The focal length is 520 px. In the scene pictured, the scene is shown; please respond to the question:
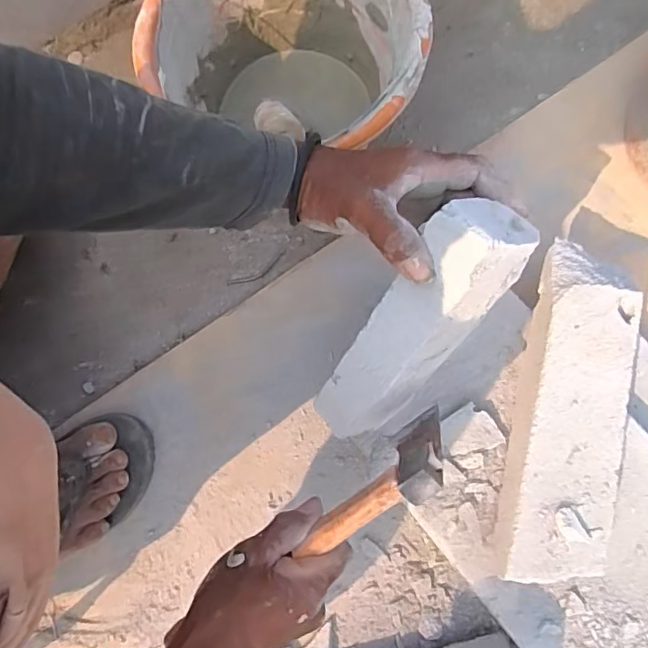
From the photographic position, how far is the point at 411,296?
328 millimetres

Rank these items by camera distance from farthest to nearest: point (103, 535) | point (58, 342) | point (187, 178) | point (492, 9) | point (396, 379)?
point (492, 9) → point (58, 342) → point (103, 535) → point (396, 379) → point (187, 178)

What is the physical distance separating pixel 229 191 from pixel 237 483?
0.31 m

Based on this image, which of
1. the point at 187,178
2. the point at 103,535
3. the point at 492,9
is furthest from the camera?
the point at 492,9

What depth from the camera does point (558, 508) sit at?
392 mm

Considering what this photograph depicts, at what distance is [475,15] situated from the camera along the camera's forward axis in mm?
650

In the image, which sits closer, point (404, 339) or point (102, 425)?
point (404, 339)

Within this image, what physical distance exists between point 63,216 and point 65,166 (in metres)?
0.04

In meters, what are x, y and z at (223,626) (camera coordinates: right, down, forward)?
(-0.061, 0.185, 0.317)

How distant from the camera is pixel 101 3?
0.64m

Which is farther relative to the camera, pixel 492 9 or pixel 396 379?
pixel 492 9

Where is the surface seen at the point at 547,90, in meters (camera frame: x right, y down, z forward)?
(0.267, -0.278, 0.621)

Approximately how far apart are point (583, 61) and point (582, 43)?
0.03m

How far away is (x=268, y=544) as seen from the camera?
34.0cm

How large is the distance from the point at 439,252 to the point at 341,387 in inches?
5.19

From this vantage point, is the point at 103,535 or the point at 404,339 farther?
the point at 103,535

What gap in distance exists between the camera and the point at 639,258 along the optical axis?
0.57m

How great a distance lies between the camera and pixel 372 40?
529 millimetres

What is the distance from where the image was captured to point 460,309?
31.8cm

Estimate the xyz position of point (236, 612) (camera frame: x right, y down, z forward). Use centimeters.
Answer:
(-5.4, 17.7, 31.9)

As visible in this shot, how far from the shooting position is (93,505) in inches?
19.27

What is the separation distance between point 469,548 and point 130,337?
39.8 centimetres

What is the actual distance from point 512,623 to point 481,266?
0.990 feet
